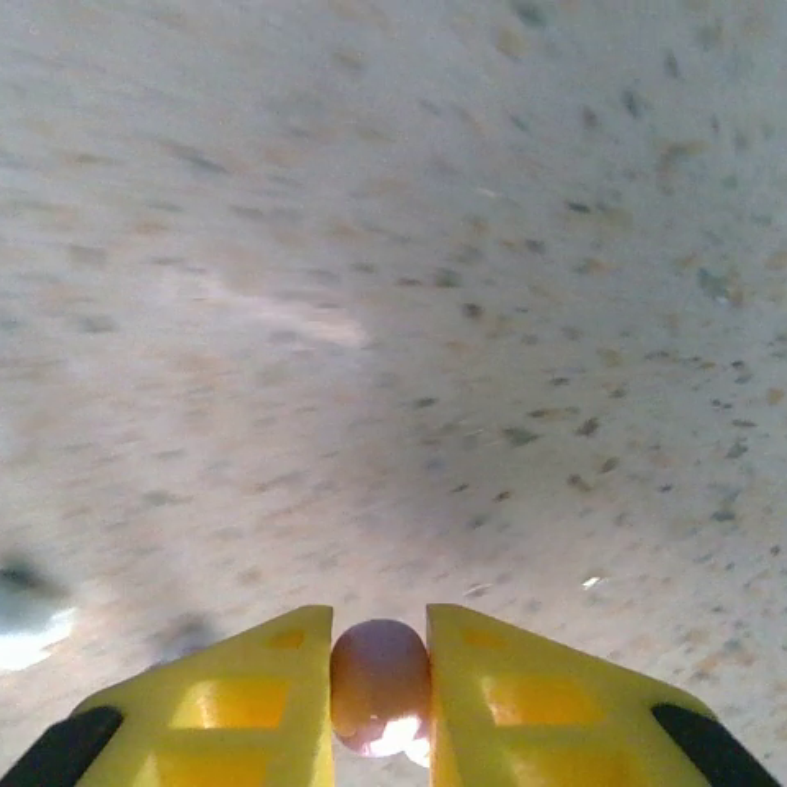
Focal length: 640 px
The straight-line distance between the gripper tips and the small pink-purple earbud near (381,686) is 1.5 centimetres.
